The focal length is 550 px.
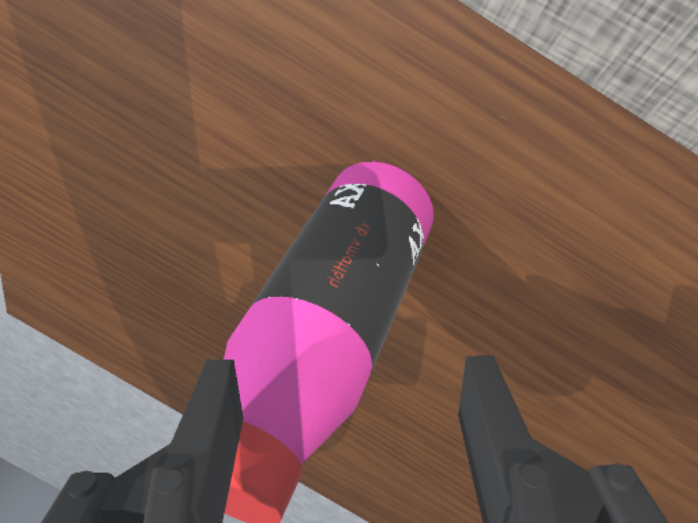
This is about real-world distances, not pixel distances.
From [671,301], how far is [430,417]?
15.1 centimetres

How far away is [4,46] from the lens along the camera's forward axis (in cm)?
23.7

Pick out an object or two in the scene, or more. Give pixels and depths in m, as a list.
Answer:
- bottle (321, 330): 0.151 m

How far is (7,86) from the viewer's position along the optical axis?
0.254m

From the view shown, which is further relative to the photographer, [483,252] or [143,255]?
[143,255]

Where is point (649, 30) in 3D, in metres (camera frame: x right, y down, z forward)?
(0.080, -0.062, 0.147)

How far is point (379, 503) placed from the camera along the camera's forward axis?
1.364 feet

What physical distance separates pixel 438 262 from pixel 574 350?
0.070 metres

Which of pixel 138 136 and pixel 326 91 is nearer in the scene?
pixel 326 91

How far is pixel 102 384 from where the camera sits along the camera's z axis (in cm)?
232.6

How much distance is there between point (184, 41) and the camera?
20.2 cm

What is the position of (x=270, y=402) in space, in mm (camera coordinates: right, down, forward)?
(-20, 36, 141)

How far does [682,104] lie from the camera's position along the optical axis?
0.512 feet

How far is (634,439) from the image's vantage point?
0.260m

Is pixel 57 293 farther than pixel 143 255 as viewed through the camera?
Yes

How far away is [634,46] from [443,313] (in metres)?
0.133

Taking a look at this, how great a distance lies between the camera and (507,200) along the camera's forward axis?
0.197 meters

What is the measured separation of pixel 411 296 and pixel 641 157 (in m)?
0.112
